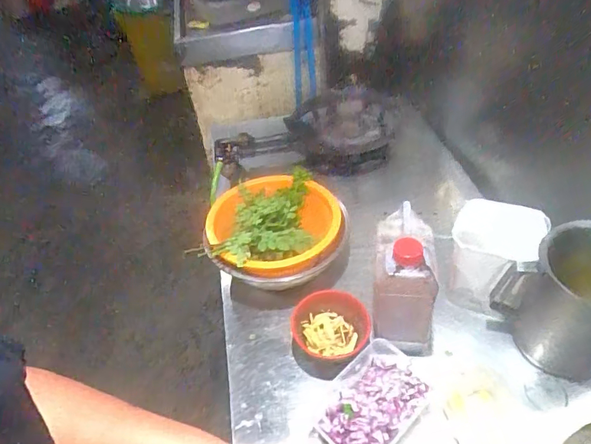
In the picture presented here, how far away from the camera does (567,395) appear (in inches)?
25.87

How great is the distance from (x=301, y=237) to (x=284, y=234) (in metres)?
0.037

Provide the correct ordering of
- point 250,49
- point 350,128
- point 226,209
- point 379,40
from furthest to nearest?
point 250,49
point 379,40
point 350,128
point 226,209

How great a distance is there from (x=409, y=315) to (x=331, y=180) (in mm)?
455

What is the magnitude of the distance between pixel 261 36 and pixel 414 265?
3.620 feet

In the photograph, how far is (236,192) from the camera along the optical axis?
36.25 inches

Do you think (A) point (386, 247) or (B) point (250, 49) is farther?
(B) point (250, 49)

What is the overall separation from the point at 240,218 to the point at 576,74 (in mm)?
833

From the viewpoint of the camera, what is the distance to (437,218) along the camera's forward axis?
96.2 cm

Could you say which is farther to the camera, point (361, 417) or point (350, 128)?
point (350, 128)

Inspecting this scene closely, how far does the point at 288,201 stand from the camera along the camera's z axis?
3.030 feet

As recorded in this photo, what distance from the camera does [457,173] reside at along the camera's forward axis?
3.621 ft

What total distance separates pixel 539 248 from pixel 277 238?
0.440 meters

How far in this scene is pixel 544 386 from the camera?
2.202 feet

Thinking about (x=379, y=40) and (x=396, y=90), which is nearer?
(x=396, y=90)

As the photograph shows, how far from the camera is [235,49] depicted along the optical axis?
1467mm

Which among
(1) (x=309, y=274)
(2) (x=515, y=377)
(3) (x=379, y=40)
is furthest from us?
(3) (x=379, y=40)

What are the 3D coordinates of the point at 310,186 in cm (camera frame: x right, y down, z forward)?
(3.2, -7.4, 92.3)

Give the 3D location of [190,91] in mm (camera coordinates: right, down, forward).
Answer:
(-345, -426, 1431)

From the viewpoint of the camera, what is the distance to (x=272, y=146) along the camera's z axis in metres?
1.075

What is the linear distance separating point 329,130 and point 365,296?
44.1 cm

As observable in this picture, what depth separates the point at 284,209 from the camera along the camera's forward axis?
0.901 m

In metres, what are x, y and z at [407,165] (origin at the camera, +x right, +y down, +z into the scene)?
(0.284, -0.143, 1.107)
